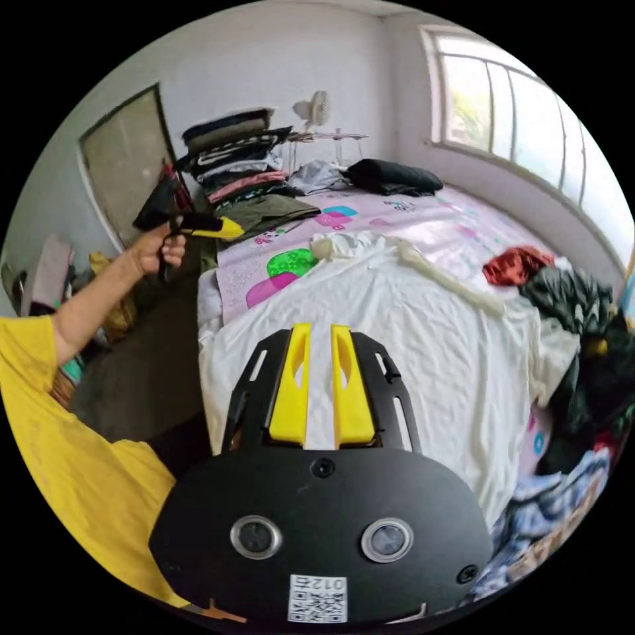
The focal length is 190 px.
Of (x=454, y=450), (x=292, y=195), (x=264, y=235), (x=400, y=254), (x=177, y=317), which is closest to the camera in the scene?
(x=454, y=450)

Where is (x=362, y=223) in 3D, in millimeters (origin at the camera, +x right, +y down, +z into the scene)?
(152, -358, 599)

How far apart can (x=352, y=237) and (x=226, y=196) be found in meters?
0.634

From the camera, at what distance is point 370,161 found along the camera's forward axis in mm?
797

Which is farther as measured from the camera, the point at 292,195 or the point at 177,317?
the point at 177,317

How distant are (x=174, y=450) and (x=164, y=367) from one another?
1.145 m

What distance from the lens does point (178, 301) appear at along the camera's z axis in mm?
1562

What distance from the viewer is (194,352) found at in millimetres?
1190

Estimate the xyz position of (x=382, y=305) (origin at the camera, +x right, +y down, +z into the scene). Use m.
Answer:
(0.122, -0.034, 0.347)

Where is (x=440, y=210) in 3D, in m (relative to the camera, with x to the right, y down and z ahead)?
(0.635, -0.589, 0.743)

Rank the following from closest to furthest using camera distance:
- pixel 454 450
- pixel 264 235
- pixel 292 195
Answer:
pixel 454 450
pixel 264 235
pixel 292 195

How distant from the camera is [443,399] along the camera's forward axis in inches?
9.10

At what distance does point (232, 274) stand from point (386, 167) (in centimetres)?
101.2

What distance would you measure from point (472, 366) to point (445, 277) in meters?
0.237

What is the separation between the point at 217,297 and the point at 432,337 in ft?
1.478

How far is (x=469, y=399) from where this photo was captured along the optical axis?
223mm

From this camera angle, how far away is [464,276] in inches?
15.91

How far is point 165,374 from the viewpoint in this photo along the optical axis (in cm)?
107.4

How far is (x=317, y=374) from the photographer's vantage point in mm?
266

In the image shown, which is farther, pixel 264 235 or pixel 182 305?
pixel 182 305

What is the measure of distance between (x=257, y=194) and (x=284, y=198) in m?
0.161

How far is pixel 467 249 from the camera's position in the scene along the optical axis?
502 millimetres

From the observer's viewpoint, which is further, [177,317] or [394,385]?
[177,317]
